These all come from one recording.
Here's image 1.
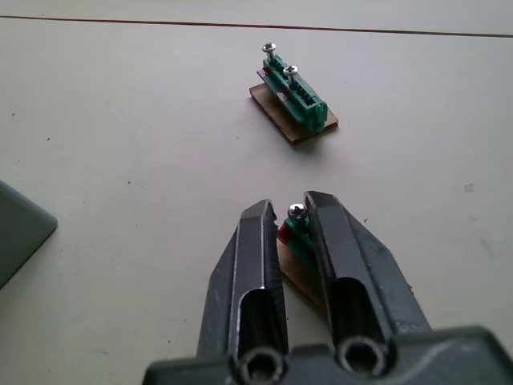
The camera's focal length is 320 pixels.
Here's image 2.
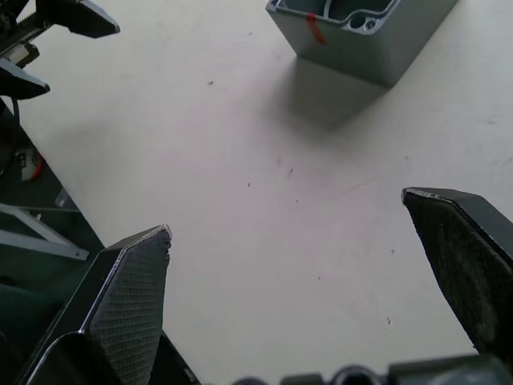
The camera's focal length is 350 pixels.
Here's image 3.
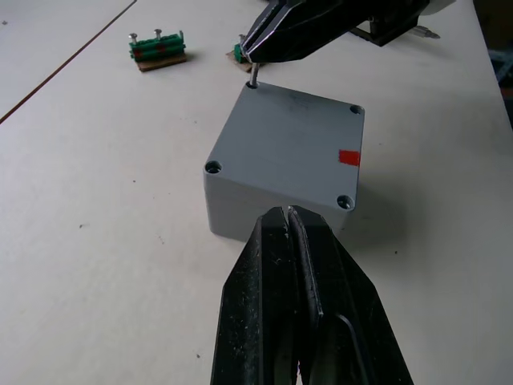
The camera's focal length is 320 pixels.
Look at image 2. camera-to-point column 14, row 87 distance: 10.6 in
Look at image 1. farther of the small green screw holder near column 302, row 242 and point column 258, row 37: Point column 258, row 37
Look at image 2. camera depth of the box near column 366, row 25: 6.4 in
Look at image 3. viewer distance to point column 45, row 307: 6.2 in
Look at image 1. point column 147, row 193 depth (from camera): 5.1 in
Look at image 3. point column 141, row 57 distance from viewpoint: 10.7 in
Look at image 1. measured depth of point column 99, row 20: 7.7 in
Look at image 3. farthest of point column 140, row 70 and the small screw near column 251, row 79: Point column 140, row 70
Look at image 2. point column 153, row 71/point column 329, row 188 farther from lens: Point column 153, row 71
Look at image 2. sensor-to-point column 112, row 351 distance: 2.6 in
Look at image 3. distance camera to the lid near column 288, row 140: 6.3 in
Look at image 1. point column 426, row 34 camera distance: 7.0 in
